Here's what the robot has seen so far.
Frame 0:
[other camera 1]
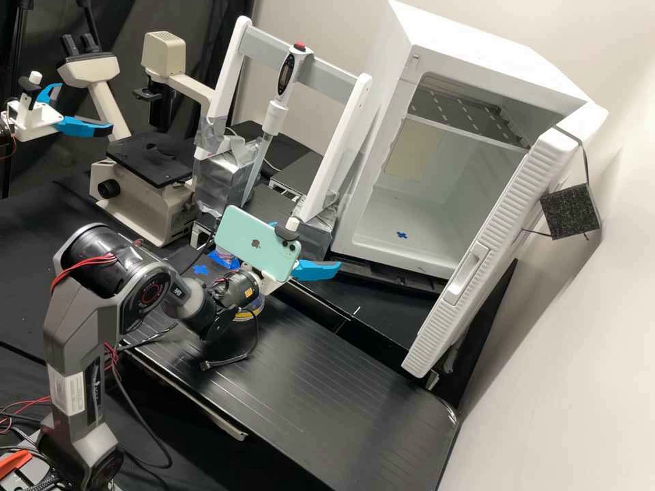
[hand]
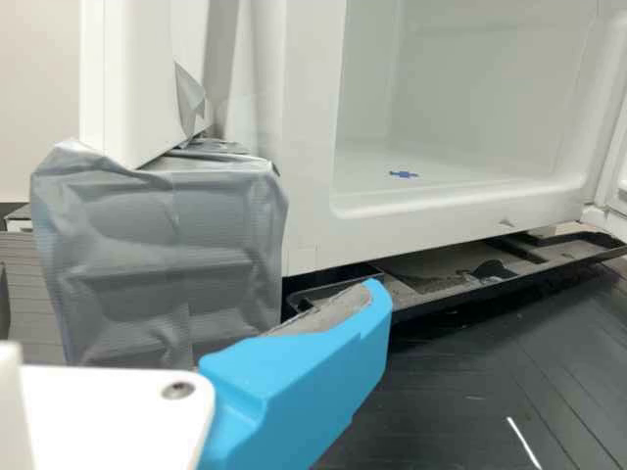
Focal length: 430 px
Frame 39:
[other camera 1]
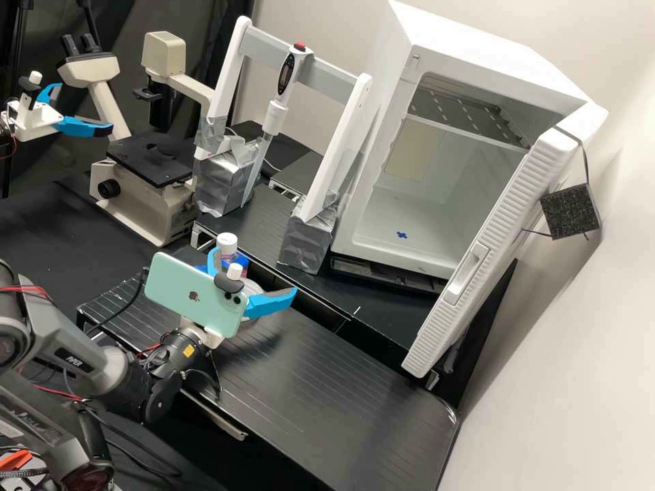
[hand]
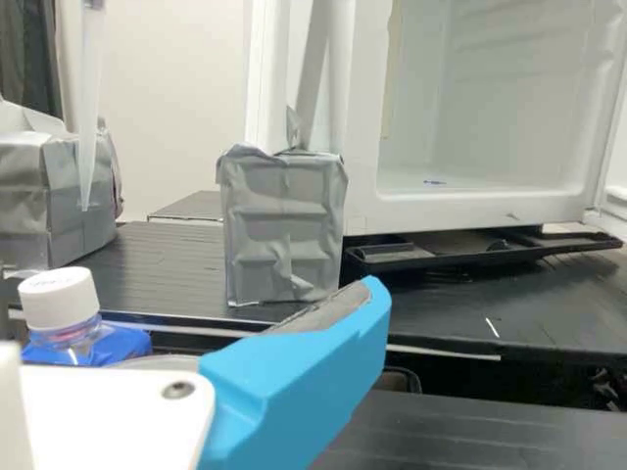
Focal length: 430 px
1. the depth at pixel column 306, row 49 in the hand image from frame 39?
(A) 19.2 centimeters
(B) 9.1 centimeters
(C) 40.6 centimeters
(C)
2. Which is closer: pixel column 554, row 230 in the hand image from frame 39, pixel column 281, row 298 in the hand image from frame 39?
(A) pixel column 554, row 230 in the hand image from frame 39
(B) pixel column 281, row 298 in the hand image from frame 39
(B)
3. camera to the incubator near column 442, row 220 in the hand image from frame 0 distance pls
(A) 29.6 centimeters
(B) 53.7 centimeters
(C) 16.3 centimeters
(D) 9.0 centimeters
(A)
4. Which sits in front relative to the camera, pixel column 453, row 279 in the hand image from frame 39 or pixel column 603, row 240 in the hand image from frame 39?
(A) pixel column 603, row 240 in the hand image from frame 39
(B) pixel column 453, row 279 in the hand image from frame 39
(B)
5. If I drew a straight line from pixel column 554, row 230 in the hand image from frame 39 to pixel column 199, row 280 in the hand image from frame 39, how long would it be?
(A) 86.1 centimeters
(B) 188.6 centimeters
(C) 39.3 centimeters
(C)
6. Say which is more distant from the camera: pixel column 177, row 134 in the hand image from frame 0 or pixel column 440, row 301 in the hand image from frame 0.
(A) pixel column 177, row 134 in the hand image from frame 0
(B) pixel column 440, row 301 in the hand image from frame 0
(B)
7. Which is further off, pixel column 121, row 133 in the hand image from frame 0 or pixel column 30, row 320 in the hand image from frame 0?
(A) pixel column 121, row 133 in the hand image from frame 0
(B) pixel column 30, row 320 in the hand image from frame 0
(B)
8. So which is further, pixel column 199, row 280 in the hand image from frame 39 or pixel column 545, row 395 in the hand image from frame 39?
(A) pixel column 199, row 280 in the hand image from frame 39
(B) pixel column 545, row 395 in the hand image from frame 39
(A)
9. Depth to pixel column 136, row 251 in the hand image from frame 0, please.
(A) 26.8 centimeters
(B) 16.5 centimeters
(B)
